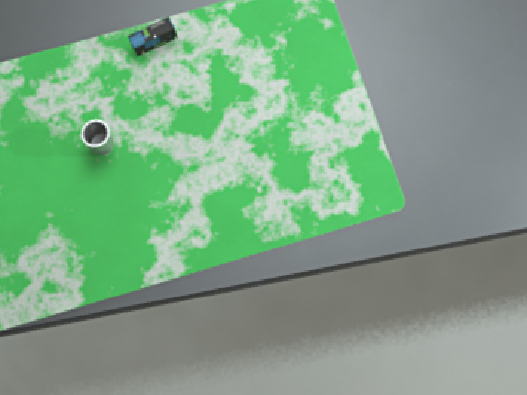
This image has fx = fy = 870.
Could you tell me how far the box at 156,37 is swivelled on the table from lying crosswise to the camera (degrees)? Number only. 27
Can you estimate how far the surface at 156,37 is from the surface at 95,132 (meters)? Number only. 0.136
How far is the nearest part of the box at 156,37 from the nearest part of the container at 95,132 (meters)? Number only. 0.102
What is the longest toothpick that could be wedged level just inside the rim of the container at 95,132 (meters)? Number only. 0.029
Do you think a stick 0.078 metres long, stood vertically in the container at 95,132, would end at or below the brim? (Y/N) N
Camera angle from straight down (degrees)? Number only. 15
